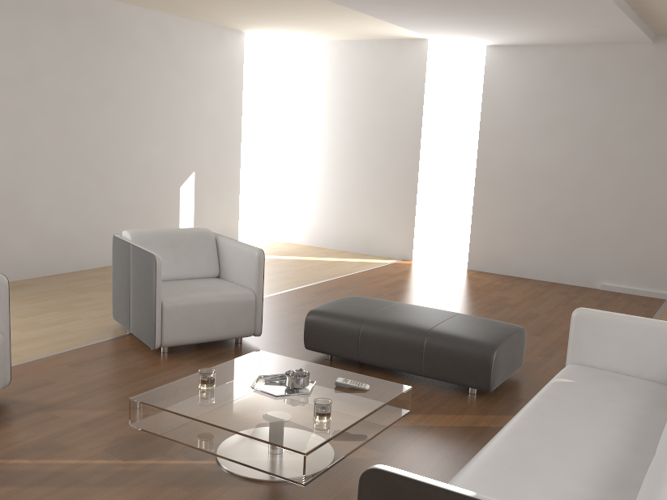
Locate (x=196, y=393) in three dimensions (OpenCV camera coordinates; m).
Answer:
(-0.60, 0.63, 3.15)

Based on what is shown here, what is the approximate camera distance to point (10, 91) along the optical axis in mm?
6216

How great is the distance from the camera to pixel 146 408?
10.3ft

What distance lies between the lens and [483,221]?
8.12 metres

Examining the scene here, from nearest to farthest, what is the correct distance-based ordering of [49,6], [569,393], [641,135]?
[569,393] < [49,6] < [641,135]

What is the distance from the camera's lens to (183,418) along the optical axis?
10.4ft

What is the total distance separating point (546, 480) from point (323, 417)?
0.94 meters

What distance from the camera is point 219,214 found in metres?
8.73

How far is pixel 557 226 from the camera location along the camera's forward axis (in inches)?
303

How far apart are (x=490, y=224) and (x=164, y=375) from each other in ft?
15.9

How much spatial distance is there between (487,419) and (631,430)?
110 centimetres

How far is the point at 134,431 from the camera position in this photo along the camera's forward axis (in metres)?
3.44

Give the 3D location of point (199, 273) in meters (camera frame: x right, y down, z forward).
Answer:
(-0.96, 0.17, 5.21)

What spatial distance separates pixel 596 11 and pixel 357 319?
3181 mm

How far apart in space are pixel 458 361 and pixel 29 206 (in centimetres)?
432

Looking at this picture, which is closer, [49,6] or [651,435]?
[651,435]

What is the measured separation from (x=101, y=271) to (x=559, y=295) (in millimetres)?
4528

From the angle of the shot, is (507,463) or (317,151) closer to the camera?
(507,463)

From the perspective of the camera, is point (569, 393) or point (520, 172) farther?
point (520, 172)

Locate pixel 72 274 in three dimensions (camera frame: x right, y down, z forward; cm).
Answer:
(-247, 23, 688)

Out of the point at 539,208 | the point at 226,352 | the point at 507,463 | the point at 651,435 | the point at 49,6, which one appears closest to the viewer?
the point at 507,463

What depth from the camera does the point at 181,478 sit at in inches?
118

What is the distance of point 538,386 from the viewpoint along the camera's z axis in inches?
172
